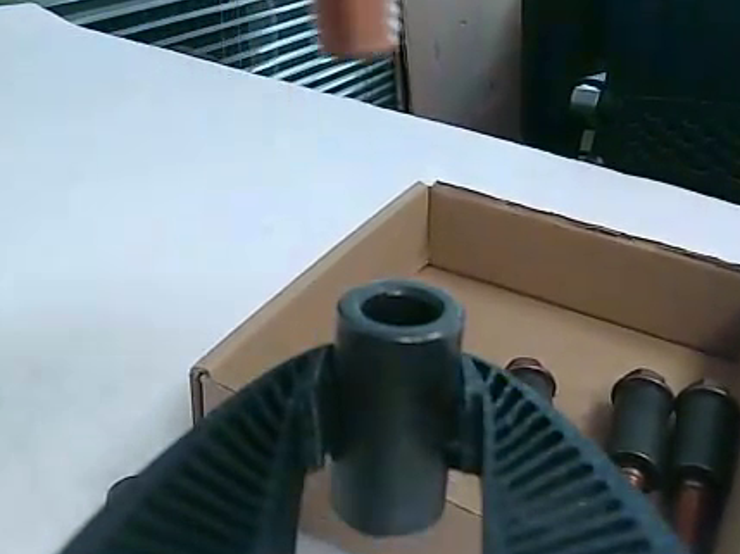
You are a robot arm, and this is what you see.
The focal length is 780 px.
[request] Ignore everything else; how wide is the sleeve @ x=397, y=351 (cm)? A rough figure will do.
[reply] 2 cm
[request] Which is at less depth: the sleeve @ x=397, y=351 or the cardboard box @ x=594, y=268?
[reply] the sleeve
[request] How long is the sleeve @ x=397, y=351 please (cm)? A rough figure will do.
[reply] 4 cm
